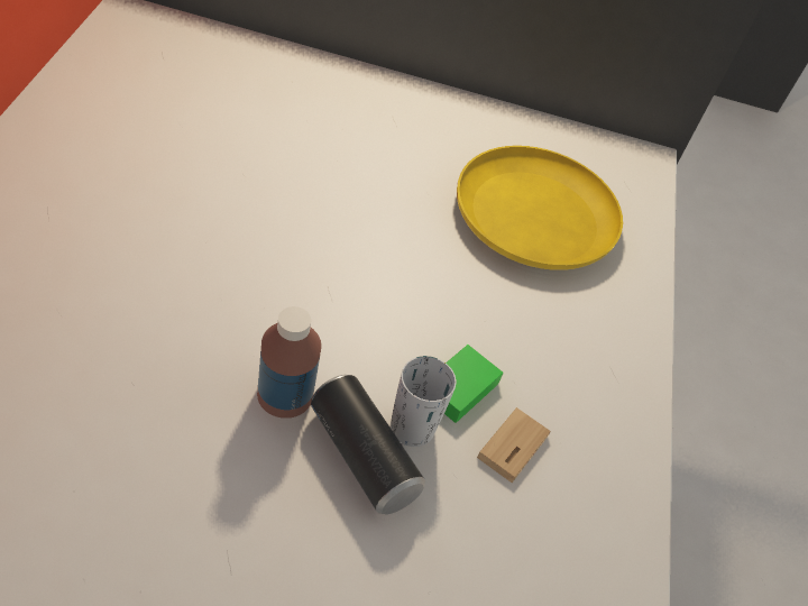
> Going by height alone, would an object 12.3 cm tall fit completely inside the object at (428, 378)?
no
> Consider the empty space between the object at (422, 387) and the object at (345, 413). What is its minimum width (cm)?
1.2
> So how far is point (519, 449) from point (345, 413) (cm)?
18.6
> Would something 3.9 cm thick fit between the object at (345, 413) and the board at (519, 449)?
yes
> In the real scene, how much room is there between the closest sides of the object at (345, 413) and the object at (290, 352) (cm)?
0.4
